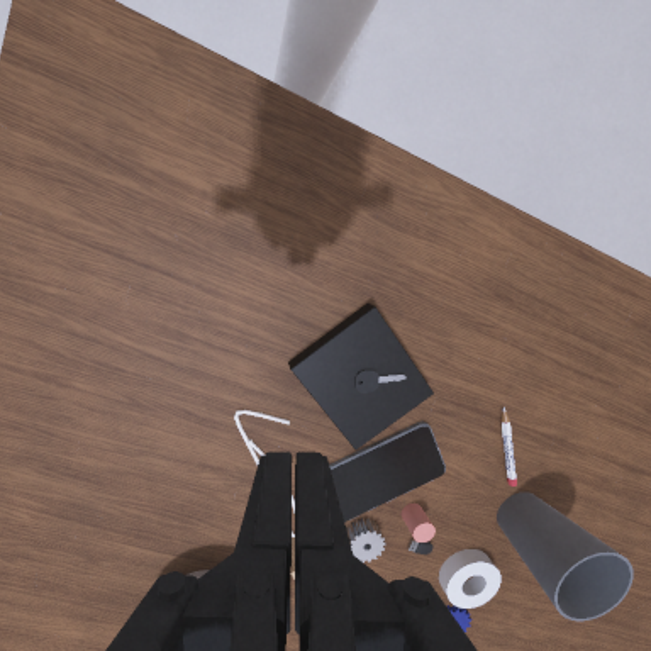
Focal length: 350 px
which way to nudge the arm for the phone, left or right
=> right
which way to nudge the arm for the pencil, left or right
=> right
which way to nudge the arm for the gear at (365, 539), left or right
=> right
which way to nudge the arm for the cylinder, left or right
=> right
